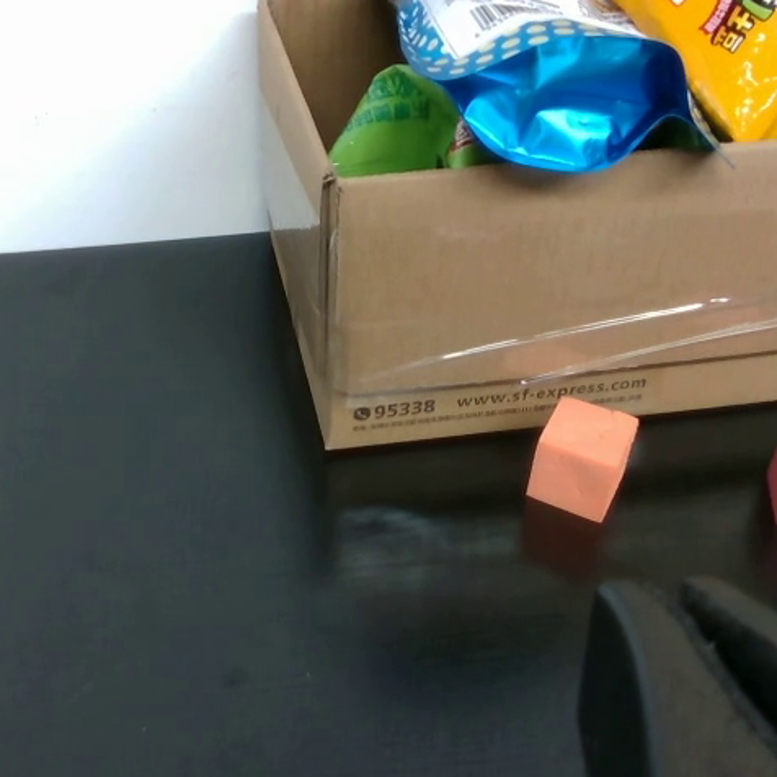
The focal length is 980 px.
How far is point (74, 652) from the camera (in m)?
0.405
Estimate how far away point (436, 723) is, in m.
0.376
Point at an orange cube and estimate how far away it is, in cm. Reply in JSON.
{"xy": [581, 461], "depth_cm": 44.3}
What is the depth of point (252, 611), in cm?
41.9
